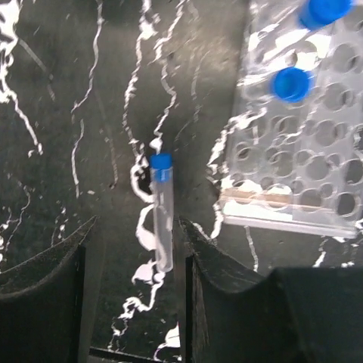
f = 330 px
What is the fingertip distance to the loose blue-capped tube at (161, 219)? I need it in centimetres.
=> 8.3 centimeters
